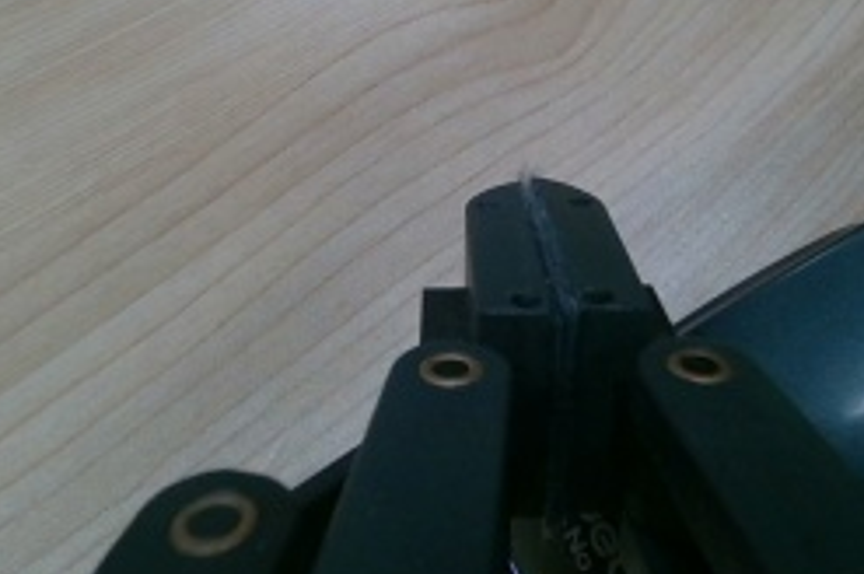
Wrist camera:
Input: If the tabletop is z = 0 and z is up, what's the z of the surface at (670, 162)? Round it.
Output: 0 centimeters.
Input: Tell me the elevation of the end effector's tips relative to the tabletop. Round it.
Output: 5 centimeters.
